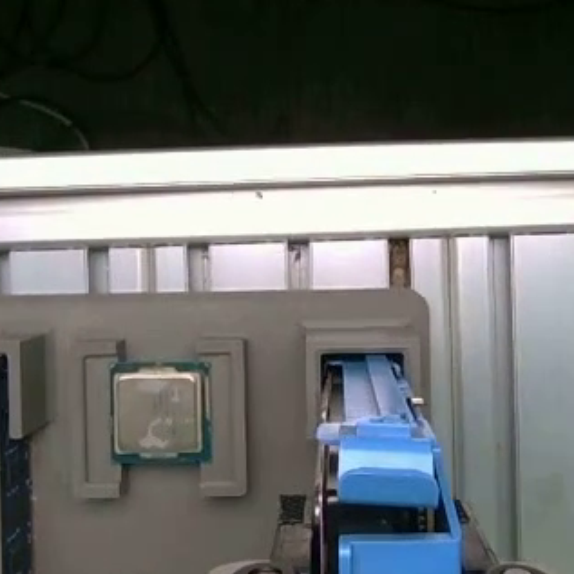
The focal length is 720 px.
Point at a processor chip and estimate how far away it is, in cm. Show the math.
Location: (156, 413)
Edge pixels: (159, 365), (161, 463)
Size in the image = sqrt((161 - 159)**2 + (463 - 365)**2) = 98 px
Real size ~ 3.7 cm
Distance from the camera = focal length * real size / size in the image = 720 * 3.7 / 98 = 27.2 cm
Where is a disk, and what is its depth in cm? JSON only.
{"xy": [368, 399], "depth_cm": 19.1}
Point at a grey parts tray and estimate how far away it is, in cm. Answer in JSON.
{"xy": [243, 323], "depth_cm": 27.8}
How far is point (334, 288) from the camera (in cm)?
28.1
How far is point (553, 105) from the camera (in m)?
1.12
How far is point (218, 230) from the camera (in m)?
0.29
